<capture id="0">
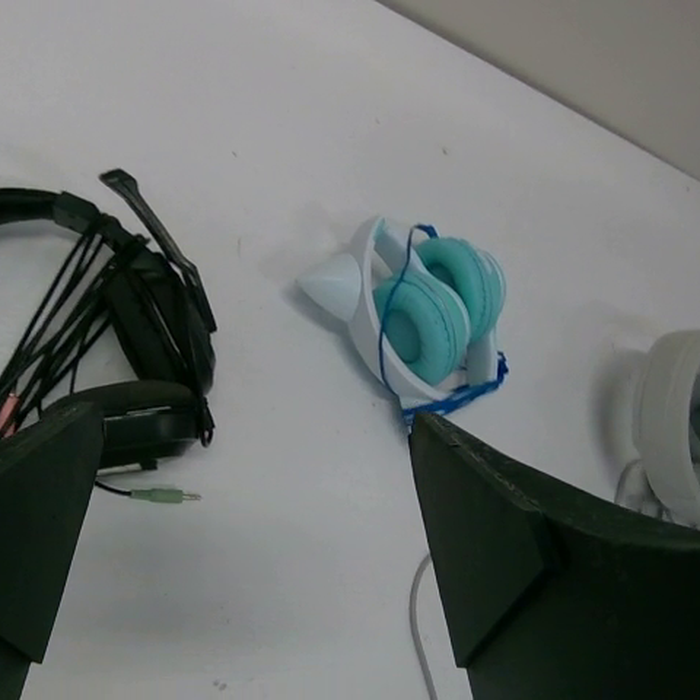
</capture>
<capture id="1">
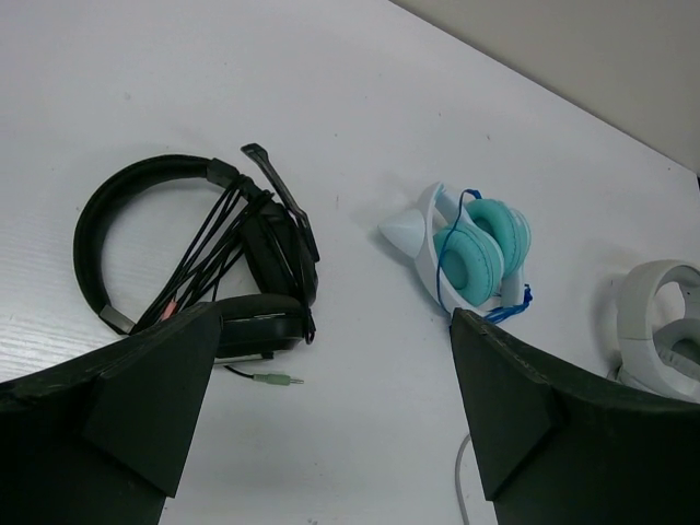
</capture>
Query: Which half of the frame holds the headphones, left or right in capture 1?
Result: right
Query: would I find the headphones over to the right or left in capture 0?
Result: left
